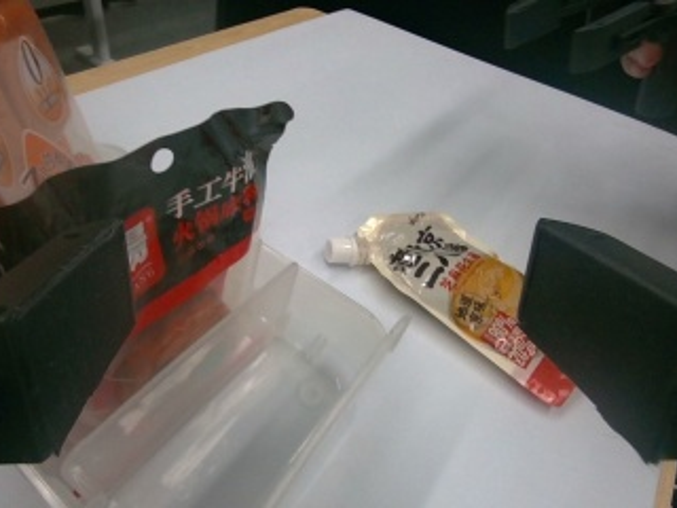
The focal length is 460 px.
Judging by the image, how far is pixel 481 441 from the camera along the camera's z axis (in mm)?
246

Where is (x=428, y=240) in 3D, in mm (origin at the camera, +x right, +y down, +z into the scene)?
(64, -10, 340)

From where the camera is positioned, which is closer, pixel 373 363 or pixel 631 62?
pixel 373 363

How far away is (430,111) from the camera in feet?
1.637

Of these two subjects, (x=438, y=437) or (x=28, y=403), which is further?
(x=438, y=437)

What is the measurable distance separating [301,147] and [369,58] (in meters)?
0.232

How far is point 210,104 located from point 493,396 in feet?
1.147

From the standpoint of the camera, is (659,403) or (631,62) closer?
(659,403)

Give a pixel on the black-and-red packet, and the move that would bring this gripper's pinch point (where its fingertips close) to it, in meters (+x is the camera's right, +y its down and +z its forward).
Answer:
[168,227], offset (-0.057, -0.011, 0.038)

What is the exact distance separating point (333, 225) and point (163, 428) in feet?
0.613

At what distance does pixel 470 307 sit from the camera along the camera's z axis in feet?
0.948

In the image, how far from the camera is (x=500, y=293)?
0.980 feet

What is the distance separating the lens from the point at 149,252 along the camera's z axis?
0.479 feet

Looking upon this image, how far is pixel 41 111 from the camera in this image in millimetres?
192

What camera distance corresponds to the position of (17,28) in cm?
18.5

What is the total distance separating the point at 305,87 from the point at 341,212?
201mm

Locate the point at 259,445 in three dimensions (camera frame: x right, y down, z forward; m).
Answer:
(-0.039, 0.093, 0.220)

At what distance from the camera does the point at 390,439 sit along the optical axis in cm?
23.7
